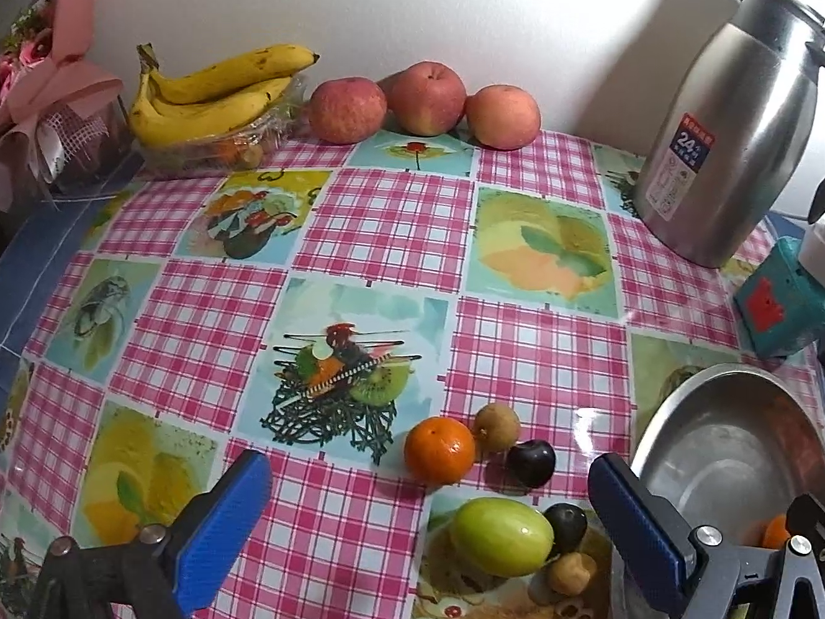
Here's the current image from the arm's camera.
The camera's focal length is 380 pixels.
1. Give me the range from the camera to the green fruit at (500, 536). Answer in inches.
Roughly 6.2 inches.
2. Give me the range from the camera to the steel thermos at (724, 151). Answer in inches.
Roughly 7.9 inches.
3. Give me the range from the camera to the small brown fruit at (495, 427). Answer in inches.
Roughly 7.7 inches.
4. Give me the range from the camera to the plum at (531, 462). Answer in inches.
Roughly 7.4 inches.
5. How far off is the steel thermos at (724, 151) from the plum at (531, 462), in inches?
Roughly 10.8 inches.
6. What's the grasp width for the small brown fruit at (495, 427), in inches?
Roughly 1.0 inches.
